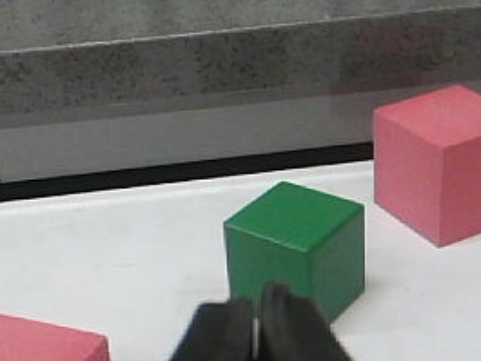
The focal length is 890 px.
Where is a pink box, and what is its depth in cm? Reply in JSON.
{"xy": [452, 147], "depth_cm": 44.4}
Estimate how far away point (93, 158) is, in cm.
55.0
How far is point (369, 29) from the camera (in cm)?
51.9
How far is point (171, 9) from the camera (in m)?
0.552
